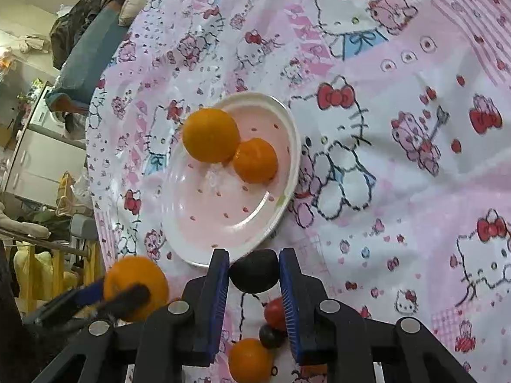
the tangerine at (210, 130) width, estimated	6.4 centimetres.
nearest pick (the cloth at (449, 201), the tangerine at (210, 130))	The cloth.
